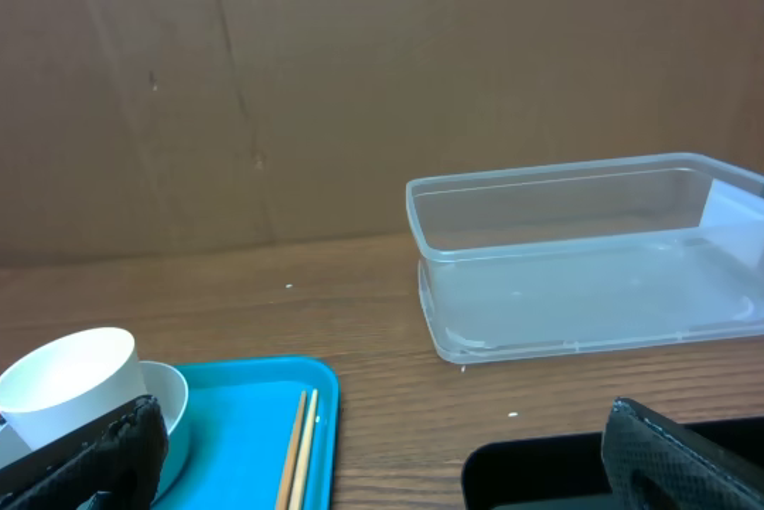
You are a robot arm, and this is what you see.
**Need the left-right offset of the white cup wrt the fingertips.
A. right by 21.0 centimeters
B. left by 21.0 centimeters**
B.

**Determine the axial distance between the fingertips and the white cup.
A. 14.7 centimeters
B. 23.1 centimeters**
A.

